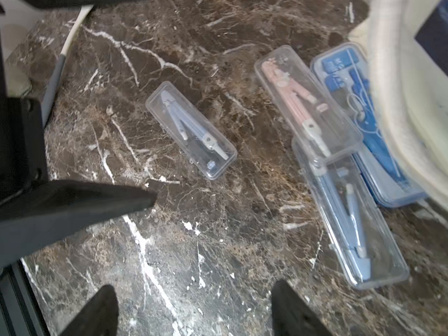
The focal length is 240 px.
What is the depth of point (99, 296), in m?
0.084
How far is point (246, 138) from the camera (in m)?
0.280
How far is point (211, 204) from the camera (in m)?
0.274
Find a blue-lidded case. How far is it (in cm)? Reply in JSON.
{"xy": [339, 68], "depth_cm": 25.1}
